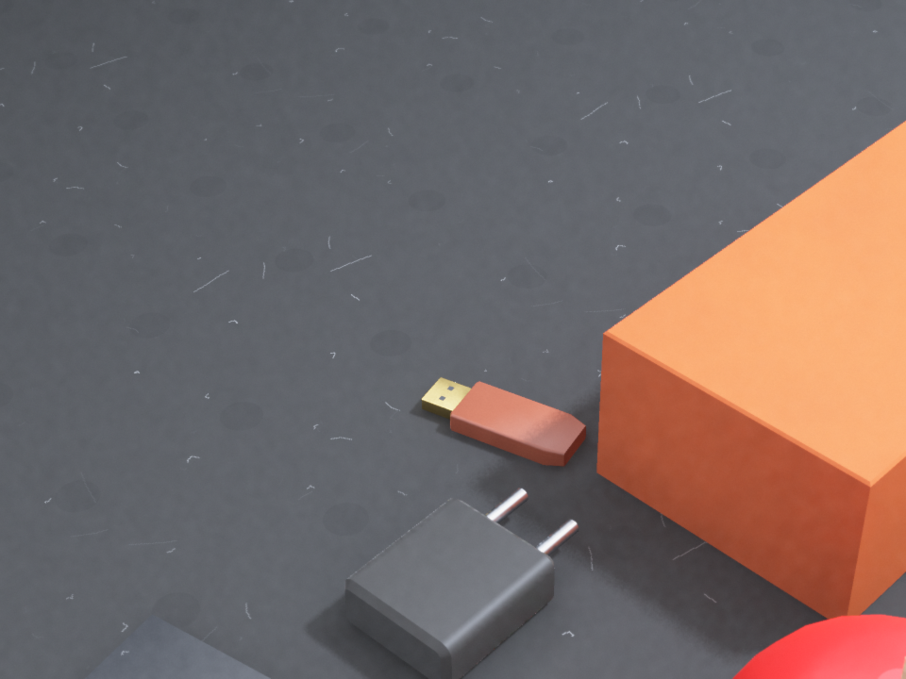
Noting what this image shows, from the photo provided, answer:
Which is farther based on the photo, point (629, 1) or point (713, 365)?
point (629, 1)

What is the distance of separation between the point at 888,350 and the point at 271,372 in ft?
0.649

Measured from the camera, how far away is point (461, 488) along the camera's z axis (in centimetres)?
53.5

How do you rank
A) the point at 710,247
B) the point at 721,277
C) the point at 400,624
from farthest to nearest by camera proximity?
the point at 710,247 → the point at 721,277 → the point at 400,624

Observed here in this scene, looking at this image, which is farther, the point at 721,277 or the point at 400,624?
the point at 721,277

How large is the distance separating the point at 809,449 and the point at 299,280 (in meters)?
0.215

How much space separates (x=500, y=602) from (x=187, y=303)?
18.4 cm

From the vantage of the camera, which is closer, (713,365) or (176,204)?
(713,365)

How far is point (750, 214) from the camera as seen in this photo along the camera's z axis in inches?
25.21

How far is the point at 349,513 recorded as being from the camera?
20.79 inches

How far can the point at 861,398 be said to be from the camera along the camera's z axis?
0.480 meters

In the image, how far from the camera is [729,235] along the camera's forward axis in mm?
631

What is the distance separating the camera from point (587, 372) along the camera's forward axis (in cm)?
57.5

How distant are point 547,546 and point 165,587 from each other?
0.109 meters

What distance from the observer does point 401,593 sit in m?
0.480

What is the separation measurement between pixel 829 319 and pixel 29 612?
0.239 m

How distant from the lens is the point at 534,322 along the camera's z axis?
596 millimetres

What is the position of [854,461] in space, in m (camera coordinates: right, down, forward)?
(0.103, 0.031, 0.461)

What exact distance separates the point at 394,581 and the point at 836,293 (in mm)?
152

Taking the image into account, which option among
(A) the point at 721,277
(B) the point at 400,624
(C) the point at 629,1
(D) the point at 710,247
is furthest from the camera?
(C) the point at 629,1

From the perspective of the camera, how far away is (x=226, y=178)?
664 mm

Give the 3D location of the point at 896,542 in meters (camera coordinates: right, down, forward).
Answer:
(0.121, 0.055, 0.488)

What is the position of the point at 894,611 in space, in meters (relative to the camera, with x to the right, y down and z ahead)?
(0.122, 0.075, 0.495)
